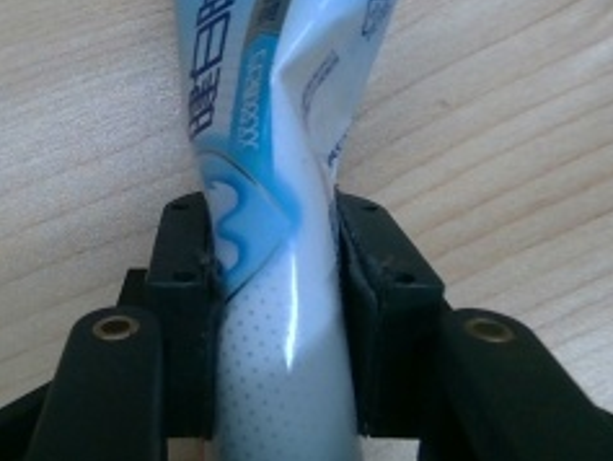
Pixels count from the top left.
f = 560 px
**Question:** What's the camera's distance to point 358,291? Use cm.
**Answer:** Maybe 8.6 centimetres.

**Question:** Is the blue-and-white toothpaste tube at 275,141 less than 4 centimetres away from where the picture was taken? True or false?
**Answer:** False

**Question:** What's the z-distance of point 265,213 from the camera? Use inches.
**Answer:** The depth is 3.2 inches.

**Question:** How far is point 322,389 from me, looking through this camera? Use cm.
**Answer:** Estimated at 8.0 centimetres.

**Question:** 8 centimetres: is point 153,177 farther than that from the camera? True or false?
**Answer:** True

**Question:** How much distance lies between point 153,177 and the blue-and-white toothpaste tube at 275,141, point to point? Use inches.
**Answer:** Straight line: 1.8 inches.

